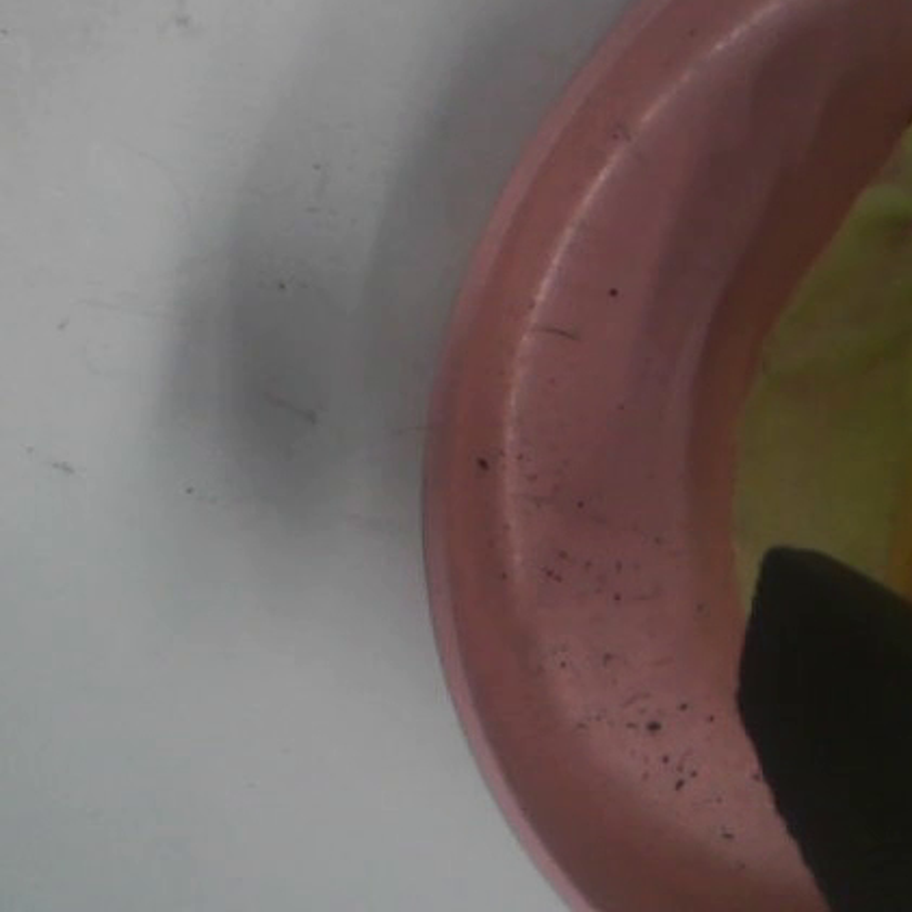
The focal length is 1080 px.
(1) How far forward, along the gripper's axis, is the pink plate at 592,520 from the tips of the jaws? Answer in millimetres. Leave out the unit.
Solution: 66
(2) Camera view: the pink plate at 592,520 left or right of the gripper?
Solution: right
